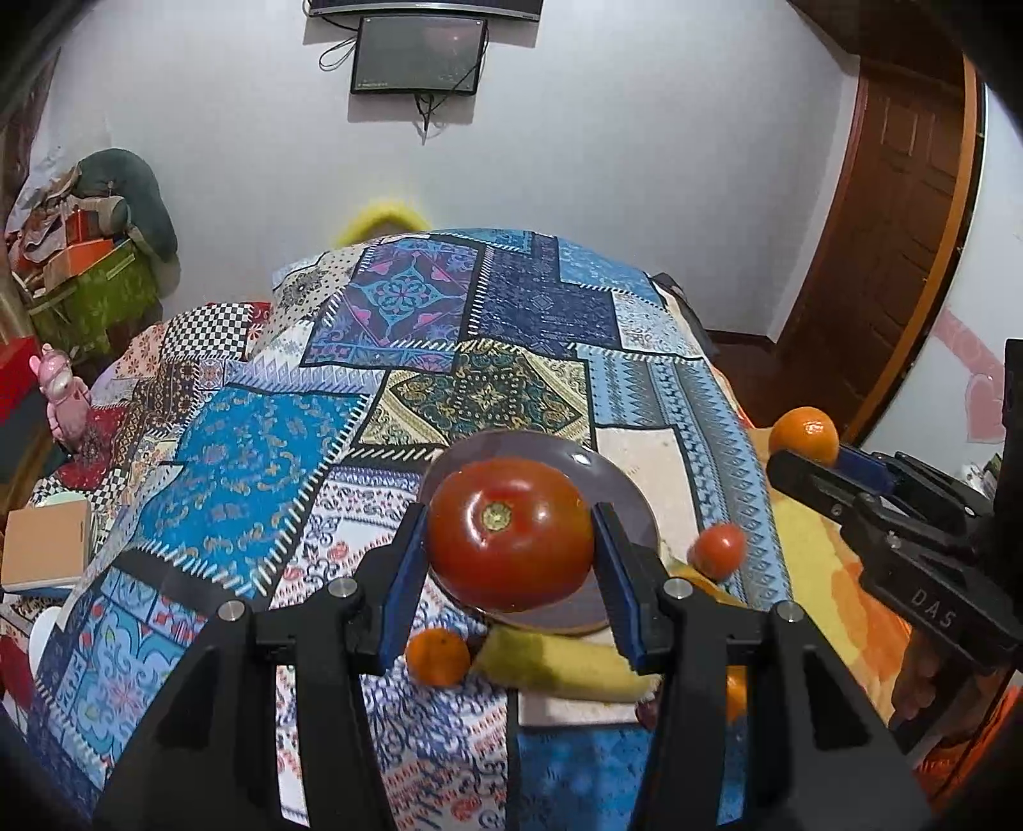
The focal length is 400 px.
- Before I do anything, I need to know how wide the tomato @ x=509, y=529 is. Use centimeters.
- 4.5 centimeters
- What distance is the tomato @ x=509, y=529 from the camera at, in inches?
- 3.8 inches
